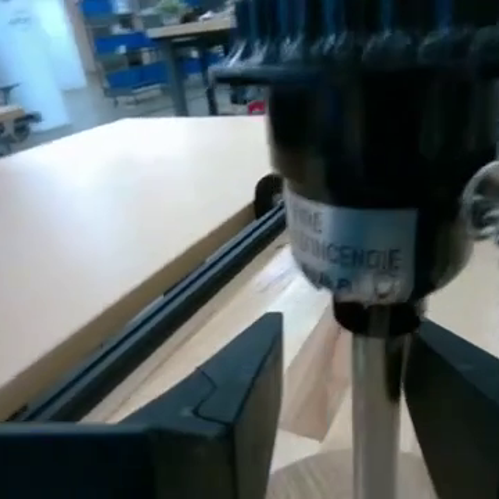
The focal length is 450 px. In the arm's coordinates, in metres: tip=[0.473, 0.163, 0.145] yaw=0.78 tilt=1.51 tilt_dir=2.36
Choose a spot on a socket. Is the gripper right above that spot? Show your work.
Socket: at (373, 165)
Going straight down, the gripper lands: below the picture
Error right in the picture ≈ 0.005 m
Error up in the picture ≈ -0.028 m, after correcting for the viewing angle (in raw pixels, the point is above the landing spot)
Picture right, in the arm's axes = (cos(yaw), sin(yaw)) = (cos(0.78), sin(0.78)) = (0.711, 0.703)
Picture up, in the arm's axes = (-sin(yaw), cos(yaw)) = (-0.703, 0.711)
Move = error right × picture right + error up × picture up = 0.005 × (0.711, 0.703) + (-0.028) × (-0.703, 0.711) = (0.023, -0.016) m
New position = tip + move = (0.473, 0.163) + (0.023, -0.016) = (0.496, 0.147) m
Length of the move = √(0.023² + (-0.016)²) = 0.028 m
Lined up (within 0.02 m)? 0.028 ≥ 0.02, so no
